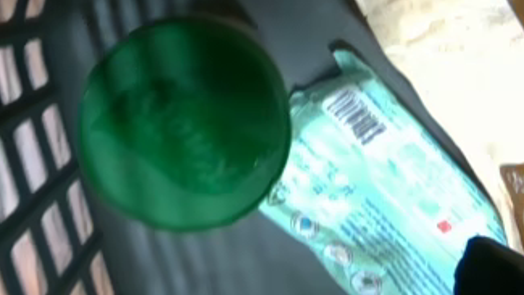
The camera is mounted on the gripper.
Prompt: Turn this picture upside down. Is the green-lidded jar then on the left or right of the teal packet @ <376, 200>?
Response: right

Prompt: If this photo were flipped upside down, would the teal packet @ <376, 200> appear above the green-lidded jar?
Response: yes

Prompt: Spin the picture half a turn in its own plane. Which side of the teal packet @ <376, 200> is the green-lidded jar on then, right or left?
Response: right

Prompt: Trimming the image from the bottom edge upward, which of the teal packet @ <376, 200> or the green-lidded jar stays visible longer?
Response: the green-lidded jar

